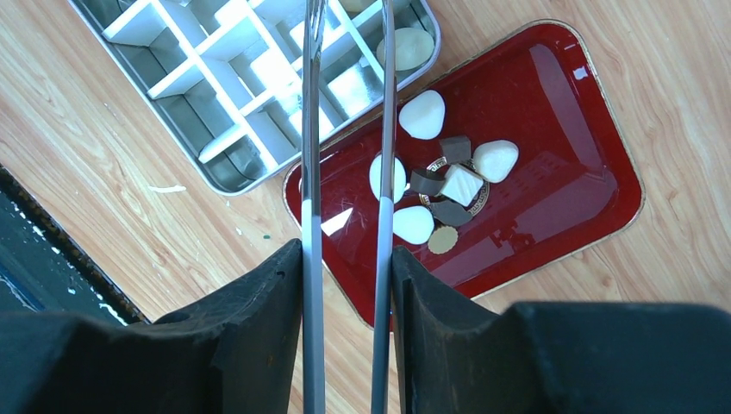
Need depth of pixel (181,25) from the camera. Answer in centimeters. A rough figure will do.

~24 centimetres

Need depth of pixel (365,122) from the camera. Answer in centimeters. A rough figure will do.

~27 centimetres

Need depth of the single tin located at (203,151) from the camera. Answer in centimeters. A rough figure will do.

~26 centimetres

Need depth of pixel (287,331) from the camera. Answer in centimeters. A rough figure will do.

~11 centimetres

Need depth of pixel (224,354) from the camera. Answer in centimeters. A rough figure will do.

~6 centimetres

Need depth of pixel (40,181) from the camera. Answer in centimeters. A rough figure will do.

~33 centimetres

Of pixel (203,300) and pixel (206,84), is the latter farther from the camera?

yep

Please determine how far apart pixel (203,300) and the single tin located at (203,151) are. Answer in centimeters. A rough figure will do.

~19 centimetres

